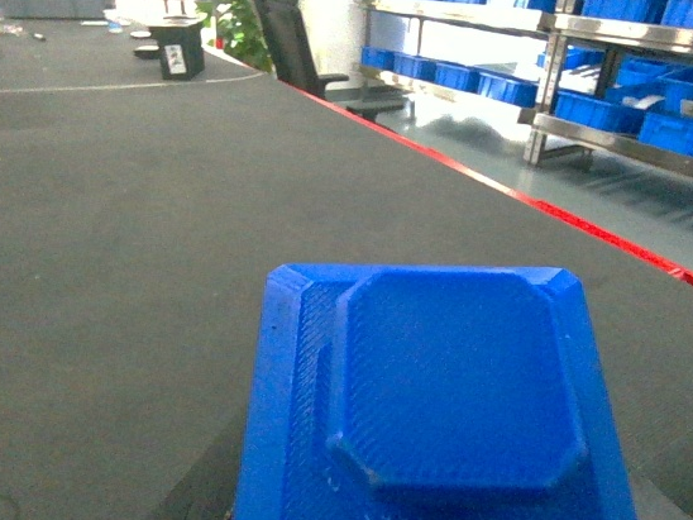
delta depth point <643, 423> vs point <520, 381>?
Approximately 31.4 cm
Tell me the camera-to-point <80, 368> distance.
Approximately 40.9 cm
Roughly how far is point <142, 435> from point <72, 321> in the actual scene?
Approximately 16.5 cm
